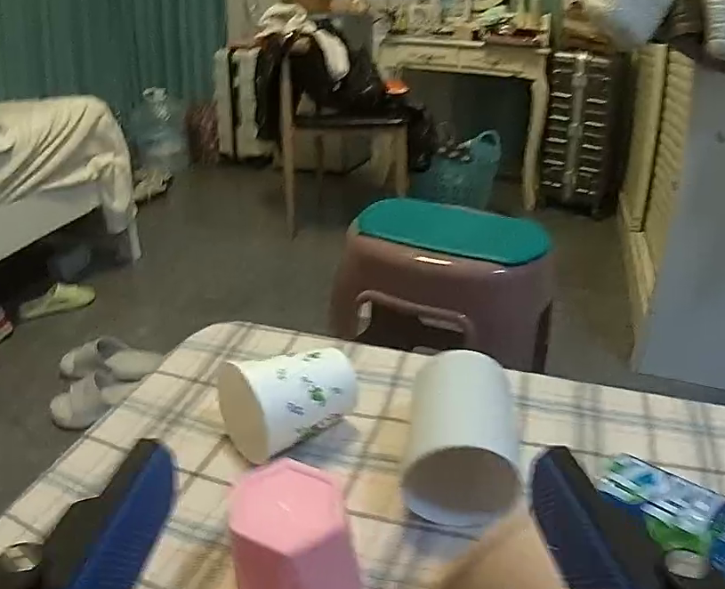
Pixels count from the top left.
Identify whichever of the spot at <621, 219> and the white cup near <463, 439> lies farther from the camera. The spot at <621, 219> is deeper.
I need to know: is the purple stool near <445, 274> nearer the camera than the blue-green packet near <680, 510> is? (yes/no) no
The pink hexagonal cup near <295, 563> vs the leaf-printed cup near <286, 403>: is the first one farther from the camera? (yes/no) no
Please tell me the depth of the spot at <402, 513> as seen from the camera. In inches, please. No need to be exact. Depth: 13 in.
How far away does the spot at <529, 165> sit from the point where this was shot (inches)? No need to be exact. Estimated at 88 in.
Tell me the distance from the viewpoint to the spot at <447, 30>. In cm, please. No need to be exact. Around 216 cm.
